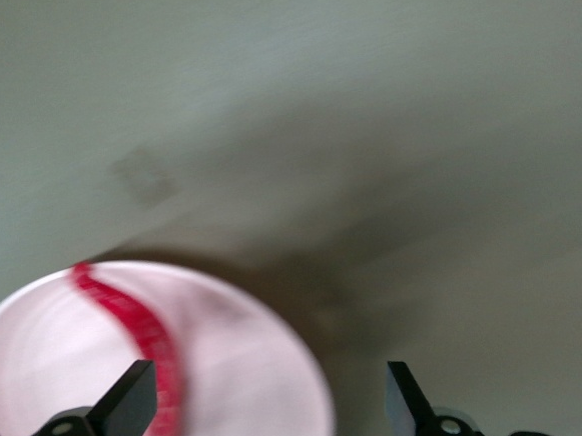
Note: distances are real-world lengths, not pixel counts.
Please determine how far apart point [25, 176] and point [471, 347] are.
~25.5 centimetres
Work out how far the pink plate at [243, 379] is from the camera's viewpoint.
~21.0 centimetres
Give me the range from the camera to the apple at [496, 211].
I can't spot any apple.
